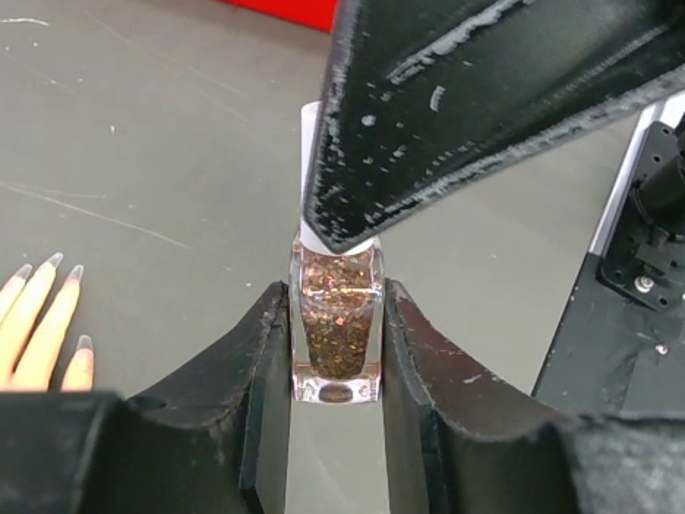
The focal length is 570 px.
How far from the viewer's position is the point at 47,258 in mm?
388

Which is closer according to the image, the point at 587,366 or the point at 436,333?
the point at 436,333

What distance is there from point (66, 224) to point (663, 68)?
400 mm

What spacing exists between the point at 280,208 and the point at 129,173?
0.12 metres

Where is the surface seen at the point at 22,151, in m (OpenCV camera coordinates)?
(-0.238, -0.078, 0.415)

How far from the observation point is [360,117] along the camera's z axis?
0.10 metres

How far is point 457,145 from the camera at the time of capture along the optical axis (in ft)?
0.32

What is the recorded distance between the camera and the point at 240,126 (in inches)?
18.17

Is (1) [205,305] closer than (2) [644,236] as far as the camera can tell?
Yes

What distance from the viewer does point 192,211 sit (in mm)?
423

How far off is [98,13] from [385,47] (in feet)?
1.58

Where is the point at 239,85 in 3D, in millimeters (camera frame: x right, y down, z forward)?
(-88, -146, 478)

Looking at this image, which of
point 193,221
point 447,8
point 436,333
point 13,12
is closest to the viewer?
point 447,8

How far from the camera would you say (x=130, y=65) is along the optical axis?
46.5 cm

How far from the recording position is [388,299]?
0.13 m

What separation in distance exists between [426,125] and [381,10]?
21 millimetres

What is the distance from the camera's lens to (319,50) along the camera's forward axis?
511mm
